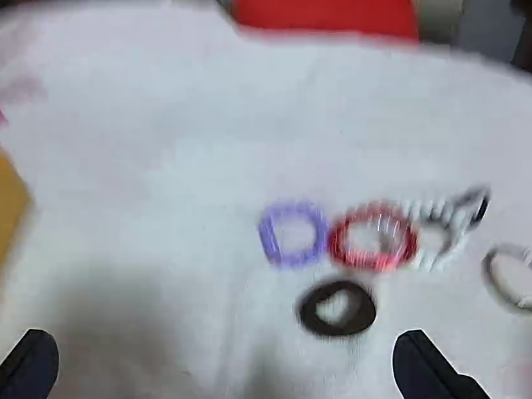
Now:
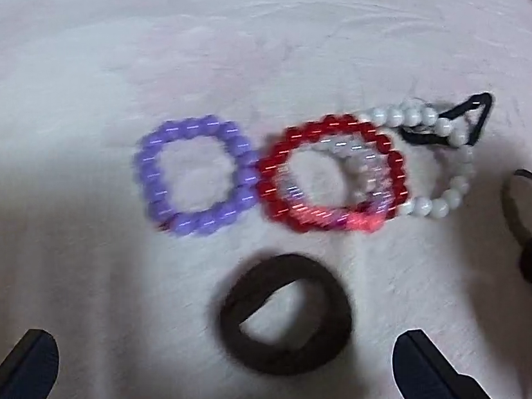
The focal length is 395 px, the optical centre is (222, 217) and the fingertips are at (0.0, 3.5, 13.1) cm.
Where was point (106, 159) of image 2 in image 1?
[236, 221]
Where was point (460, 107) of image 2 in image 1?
[467, 201]
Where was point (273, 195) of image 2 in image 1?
[337, 248]
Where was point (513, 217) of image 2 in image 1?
[494, 277]
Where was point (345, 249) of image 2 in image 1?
[377, 283]
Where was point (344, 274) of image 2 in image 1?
[374, 296]
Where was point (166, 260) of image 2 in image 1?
[272, 277]
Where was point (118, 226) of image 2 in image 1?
[244, 258]
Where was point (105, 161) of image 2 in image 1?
[235, 222]
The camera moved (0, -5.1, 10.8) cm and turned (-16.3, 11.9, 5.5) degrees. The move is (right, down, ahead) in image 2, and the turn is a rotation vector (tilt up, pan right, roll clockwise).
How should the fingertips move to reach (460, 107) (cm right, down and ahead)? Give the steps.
Same point in image 1: (467, 201)
Lens distortion: large, but it mostly cancels out here
With the camera's turn undone = (467, 201) rotated by (16.3, -11.9, -5.5) degrees = (368, 72)
Disparity in x = 368 - 460 = -92 px
Pixels from centre = 368 - 222 = 146 px
Depth = (focal length × move right - pixels from centre × move ahead) / disparity = (395 × 0 - 146 × 10.8) / (-92) = (0 - 1576.8) / (-92) = -1576.8 / (-92) = 17.1 cm
Right of the camera ≈ 12.2 cm
Down from the camera ≈ -5.7 cm
From the fingertips = (right, down, depth) - fingertips = (12.2, -5.7, 17.1) - (0.0, 3.5, 13.1) = (12.2, -9.2, 4.0) cm
Would closing now pinch that exact spot? no
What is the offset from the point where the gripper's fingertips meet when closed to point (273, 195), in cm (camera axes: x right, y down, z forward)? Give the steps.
Same point in image 1: (337, 248)
Lens distortion: small
With the camera's turn undone = (337, 248) rotated by (16.3, -11.9, -5.5) degrees = (250, 128)
Disparity in y = 128 - 195 = -67 px
Pixels from centre = 128 - 217 = -89 px
Depth = (focal length × move down - pixels from centre × move ahead) / disparity = (395 × (-5.1) - (-89) × 10.8) / (-67) = (-2014.5 - (-961.2)) / (-67) = -1053.3 / (-67) = 15.7 cm
Right of the camera = (x - centre x) × depth / focal length = (273 - 222) × 15.7 / 395 = 2.0 cm
Down from the camera = (y - centre y) × depth / focal length = (195 - 217) × 15.7 / 395 = -0.9 cm
From the fingertips = (right, down, depth) - fingertips = (2.0, -0.9, 15.7) - (0.0, 3.5, 13.1) = (2.0, -4.4, 2.6) cm
Would closing now pinch that exact spot? no
